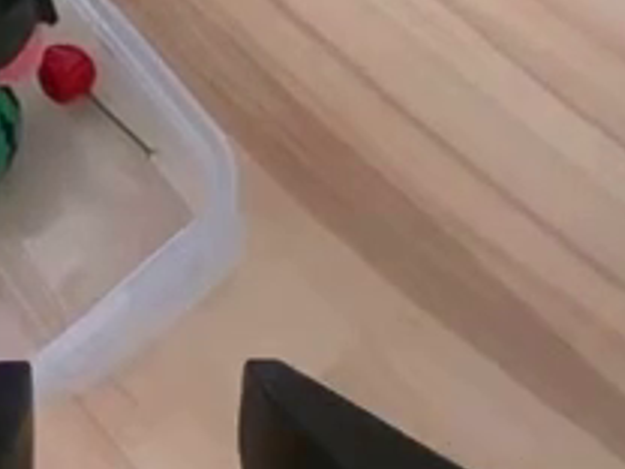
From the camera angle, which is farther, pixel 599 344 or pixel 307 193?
pixel 307 193

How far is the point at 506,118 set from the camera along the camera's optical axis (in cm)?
37.0

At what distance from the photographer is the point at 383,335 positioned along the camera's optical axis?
0.354 meters

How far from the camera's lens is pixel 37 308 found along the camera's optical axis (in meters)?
0.374

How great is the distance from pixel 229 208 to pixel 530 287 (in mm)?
103

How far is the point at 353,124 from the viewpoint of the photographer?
377 millimetres

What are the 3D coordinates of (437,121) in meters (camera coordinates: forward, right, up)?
(0.373, 0.042, 0.040)

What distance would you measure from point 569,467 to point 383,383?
0.061 meters

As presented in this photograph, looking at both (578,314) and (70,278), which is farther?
(70,278)

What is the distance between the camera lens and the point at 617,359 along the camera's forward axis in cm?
34.2

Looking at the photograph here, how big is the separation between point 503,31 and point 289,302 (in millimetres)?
124

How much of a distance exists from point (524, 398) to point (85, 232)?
0.169 m

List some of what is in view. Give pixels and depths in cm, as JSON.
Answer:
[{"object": "tiny red cherry", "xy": [67, 73], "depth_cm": 38.7}]

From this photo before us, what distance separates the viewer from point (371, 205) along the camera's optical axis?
36.7 cm

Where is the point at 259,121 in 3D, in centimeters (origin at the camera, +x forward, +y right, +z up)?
(38.3, -2.2, 4.3)

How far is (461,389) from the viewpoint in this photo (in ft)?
1.132

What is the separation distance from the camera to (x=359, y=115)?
0.378 meters

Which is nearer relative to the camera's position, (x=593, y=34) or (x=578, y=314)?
(x=578, y=314)
